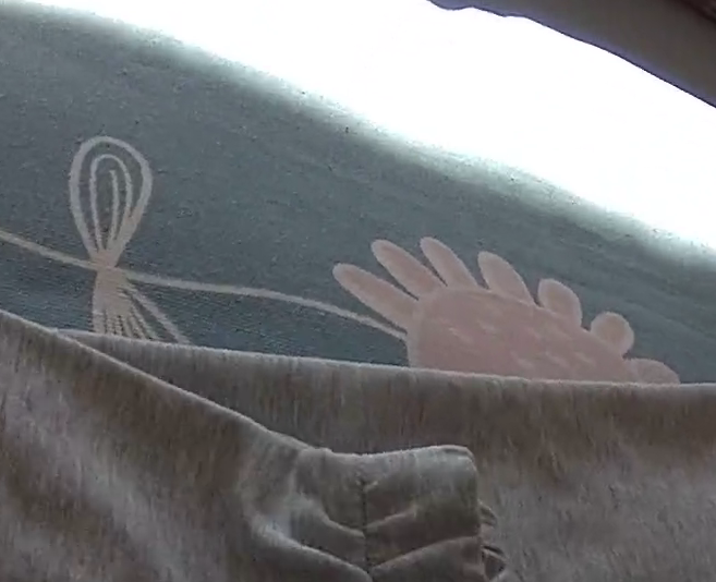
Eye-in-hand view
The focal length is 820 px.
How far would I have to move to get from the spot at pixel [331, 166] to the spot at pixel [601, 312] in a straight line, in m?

0.122

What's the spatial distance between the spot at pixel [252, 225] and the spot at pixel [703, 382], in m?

0.190

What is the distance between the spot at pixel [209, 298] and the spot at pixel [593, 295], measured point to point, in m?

0.168

